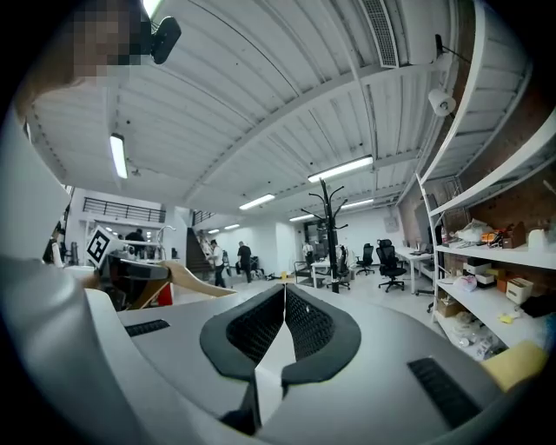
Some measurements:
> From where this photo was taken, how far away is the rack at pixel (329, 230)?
91 cm
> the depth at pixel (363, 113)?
133 cm
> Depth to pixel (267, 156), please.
228 cm
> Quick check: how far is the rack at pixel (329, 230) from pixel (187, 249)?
600 cm
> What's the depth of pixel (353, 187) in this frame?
377 cm
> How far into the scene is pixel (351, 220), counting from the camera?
528 cm
